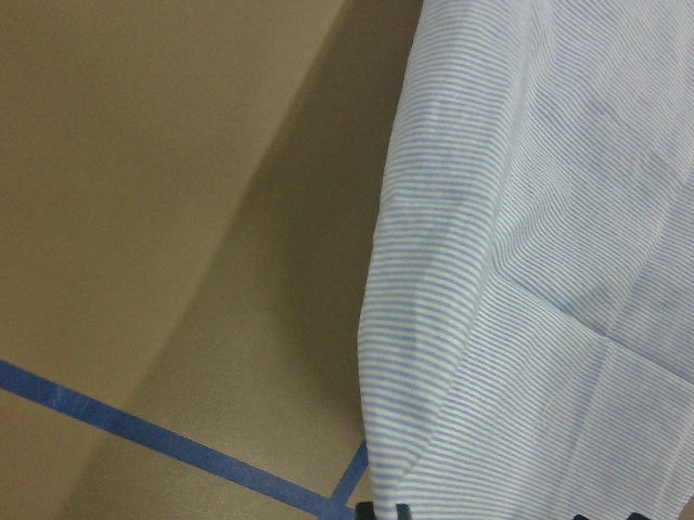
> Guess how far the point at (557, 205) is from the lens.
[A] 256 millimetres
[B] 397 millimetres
A
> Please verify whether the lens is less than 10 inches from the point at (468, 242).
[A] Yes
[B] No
A
